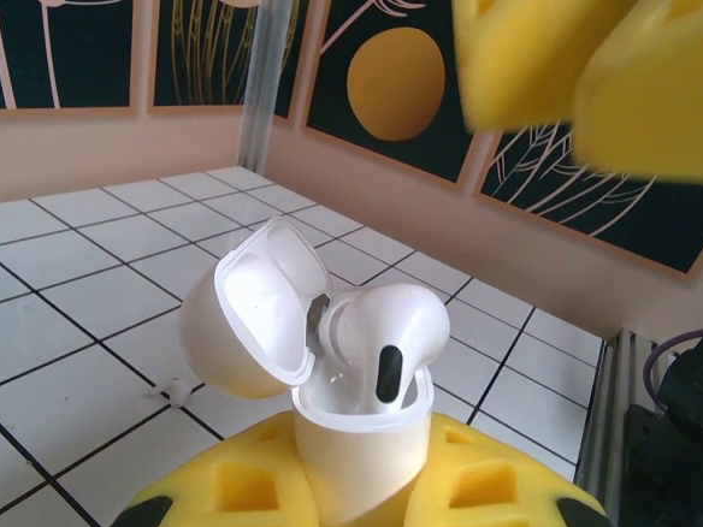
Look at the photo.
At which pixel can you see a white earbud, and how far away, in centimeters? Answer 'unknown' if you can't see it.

<383, 331>, 7.9 cm

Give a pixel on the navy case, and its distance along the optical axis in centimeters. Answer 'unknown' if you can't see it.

unknown

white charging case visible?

yes

